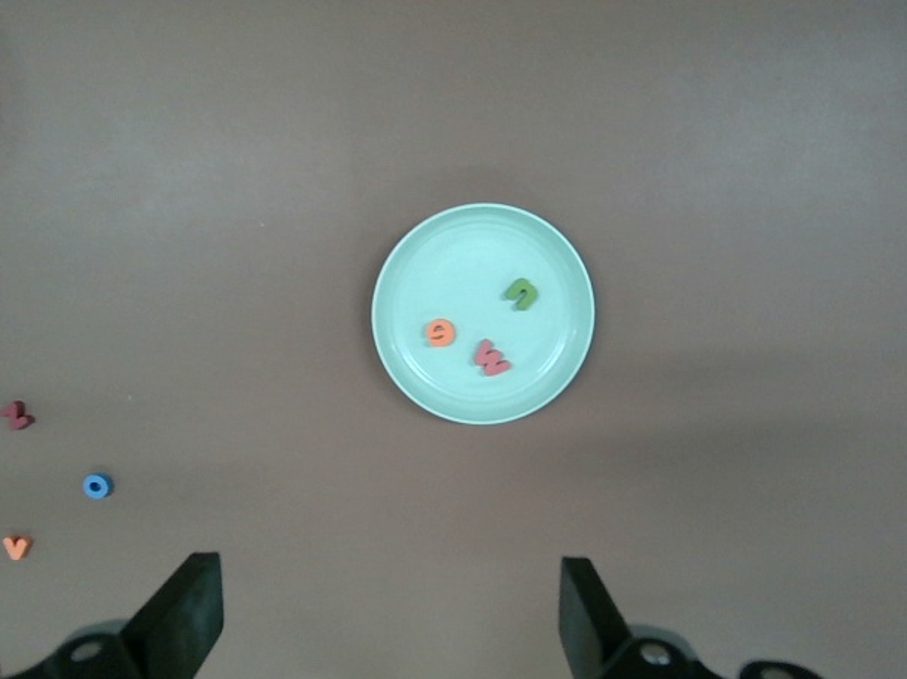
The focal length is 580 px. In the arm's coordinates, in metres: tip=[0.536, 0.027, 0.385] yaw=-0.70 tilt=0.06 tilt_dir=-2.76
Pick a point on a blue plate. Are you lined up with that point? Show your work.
Blue plate: pixel (452, 268)
Going straight down, the gripper lands at: (430, 353)
Offset right in the picture ≈ 0.021 m
Offset up in the picture ≈ 0.079 m
Picture right, in the arm's axes = (cos(yaw), sin(yaw)) = (cos(-0.70), sin(-0.70)) = (0.765, -0.644)
Picture up, in the arm's axes = (-sin(yaw), cos(yaw)) = (0.644, 0.765)
Move = offset right × picture right + offset up × picture up = 0.021 × (0.765, -0.644) + 0.079 × (0.644, 0.765) = (0.067, 0.047) m
Goal = tip + move = (0.536, 0.027) + (0.067, 0.047) = (0.603, 0.074) m
Distance to move = √(0.067² + 0.047²) = 0.082 m
Lined up (within 0.02 m)? 0.082 ≥ 0.02, so no
